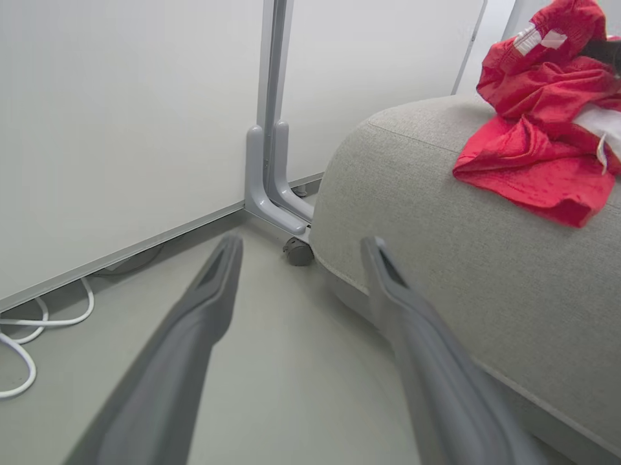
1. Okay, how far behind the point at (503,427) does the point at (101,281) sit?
495 mm
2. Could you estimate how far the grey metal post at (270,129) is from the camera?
655 mm
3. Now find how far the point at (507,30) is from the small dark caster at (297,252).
1242 mm
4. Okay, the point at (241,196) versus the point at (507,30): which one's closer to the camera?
the point at (241,196)
